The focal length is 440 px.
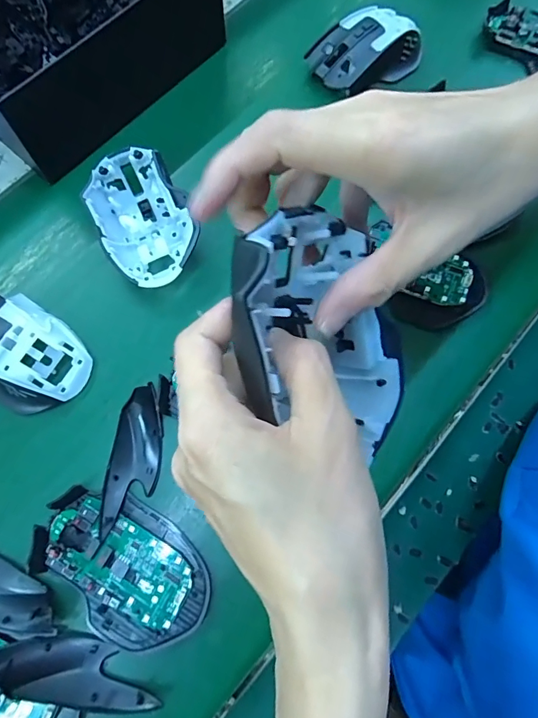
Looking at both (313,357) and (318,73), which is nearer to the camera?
(313,357)

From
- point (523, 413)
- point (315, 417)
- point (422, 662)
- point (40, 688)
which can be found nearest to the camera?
point (315, 417)

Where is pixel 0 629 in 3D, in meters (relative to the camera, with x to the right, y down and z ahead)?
(-0.164, 0.164, 0.262)

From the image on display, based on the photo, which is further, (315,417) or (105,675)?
(105,675)

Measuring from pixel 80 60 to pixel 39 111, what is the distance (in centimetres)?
5.0

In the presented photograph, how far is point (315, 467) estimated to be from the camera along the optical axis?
14.4 centimetres

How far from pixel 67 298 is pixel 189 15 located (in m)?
0.27

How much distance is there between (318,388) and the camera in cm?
15.6

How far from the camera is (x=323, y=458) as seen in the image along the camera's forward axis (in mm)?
146

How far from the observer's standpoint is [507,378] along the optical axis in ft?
1.08

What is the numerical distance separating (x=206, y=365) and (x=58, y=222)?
280 mm

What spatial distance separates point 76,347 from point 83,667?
0.660 feet

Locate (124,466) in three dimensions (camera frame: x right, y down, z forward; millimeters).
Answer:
(-100, 73, 296)

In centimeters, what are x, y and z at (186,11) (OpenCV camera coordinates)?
(-7.1, -29.7, 35.2)

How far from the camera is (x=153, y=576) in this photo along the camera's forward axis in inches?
10.93

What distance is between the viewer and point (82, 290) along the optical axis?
340 mm

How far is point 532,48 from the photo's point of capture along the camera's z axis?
0.41m

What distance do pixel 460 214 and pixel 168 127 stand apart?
0.36 metres

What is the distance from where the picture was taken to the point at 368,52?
0.38 m

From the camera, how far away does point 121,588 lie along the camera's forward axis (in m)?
0.27

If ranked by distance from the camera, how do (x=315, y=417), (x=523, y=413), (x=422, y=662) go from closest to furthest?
(x=315, y=417) → (x=523, y=413) → (x=422, y=662)

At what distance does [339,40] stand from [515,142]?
30.9 cm

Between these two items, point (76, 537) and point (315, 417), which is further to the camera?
point (76, 537)
